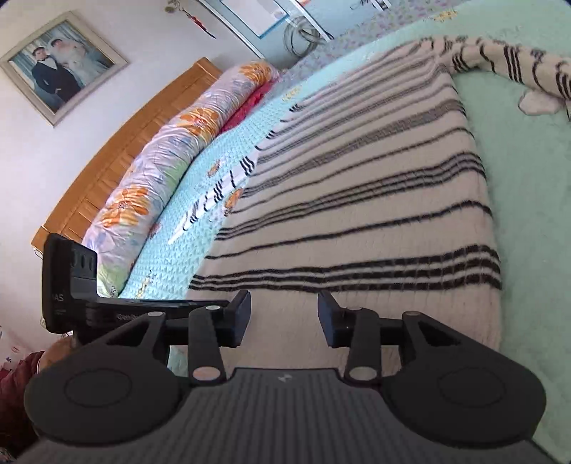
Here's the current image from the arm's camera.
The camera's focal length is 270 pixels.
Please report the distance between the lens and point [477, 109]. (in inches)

7.4

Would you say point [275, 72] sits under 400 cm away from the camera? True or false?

true

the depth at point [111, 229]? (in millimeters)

799

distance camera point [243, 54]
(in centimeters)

219.3

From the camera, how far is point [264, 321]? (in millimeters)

216

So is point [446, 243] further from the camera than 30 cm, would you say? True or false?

false

